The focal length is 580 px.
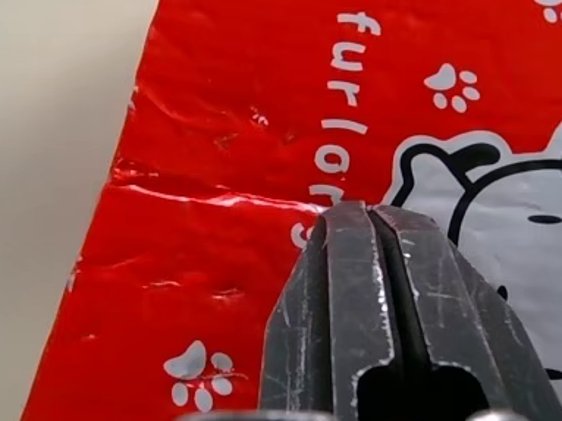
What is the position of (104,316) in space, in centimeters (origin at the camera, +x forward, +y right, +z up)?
(10.7, -3.1, -1.9)

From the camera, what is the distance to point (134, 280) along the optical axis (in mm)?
109

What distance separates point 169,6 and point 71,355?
74 millimetres

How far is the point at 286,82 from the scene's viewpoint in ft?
0.39

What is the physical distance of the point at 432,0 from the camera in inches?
4.76

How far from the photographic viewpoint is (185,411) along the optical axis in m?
0.10

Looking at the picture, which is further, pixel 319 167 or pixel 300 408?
pixel 319 167

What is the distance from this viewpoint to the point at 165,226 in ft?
0.37

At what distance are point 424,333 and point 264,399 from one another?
1.9cm

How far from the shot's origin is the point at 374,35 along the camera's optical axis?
0.12 meters

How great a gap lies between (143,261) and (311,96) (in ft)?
0.15

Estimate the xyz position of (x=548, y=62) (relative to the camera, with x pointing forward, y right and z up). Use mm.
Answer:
(114, 55, 31)

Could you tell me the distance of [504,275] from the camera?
10.1 centimetres

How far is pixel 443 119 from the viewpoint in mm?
114

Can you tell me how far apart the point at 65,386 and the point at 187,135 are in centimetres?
5.1

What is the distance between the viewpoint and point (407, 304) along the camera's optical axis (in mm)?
67

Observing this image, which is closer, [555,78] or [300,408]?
[300,408]

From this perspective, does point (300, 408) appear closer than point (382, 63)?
Yes

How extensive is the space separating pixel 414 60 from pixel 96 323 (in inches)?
3.16

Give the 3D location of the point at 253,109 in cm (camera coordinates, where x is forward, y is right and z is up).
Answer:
(11.9, -0.5, 2.1)

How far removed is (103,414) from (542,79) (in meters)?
0.10
